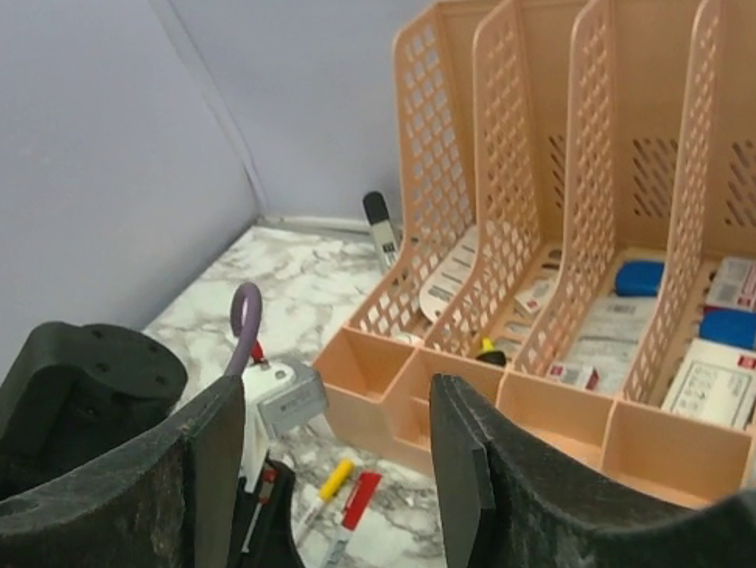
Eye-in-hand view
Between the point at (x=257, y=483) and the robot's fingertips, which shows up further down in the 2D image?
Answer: The point at (x=257, y=483).
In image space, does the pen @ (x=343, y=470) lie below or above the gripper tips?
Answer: Below.
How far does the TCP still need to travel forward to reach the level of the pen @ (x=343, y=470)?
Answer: 15.1 centimetres.
